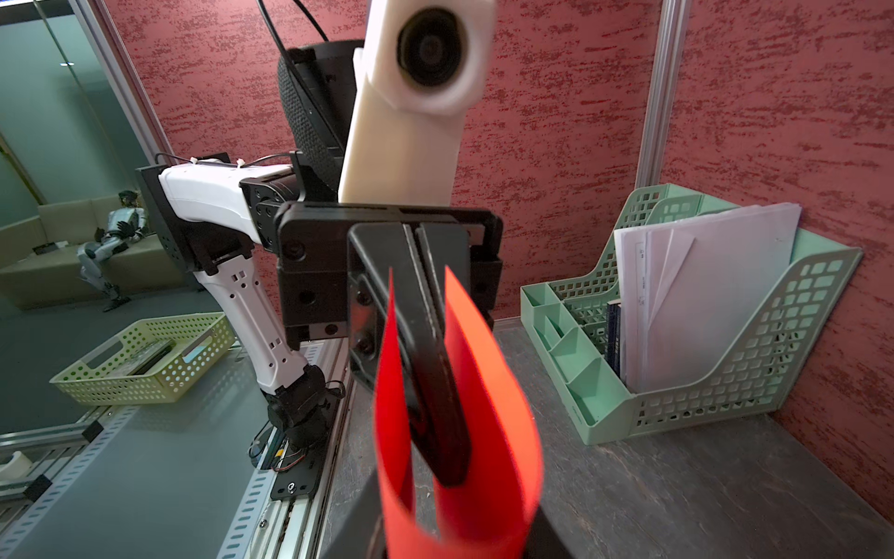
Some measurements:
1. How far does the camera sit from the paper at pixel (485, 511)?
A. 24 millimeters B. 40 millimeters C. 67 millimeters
C
